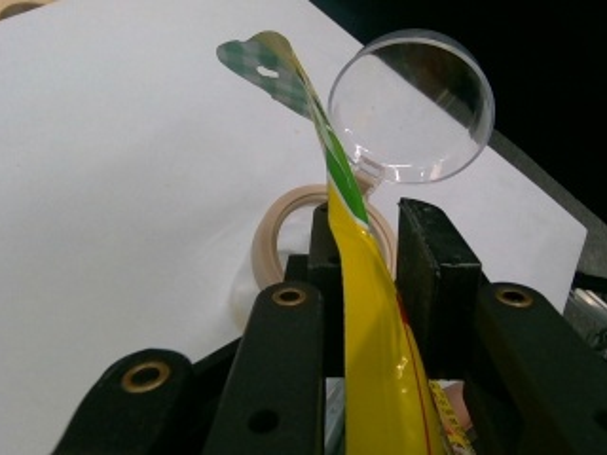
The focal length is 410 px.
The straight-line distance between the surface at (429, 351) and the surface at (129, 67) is 0.342 m.
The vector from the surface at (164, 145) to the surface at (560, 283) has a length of 0.372 m.
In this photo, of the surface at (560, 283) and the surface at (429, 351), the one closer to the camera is the surface at (429, 351).
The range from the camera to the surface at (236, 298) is 0.282 m.
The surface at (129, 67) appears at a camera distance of 0.339 m.
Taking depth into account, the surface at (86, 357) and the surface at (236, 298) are 0.091 m apart.
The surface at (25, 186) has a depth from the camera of 0.275 m.
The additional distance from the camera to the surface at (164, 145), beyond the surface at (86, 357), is 0.074 m.
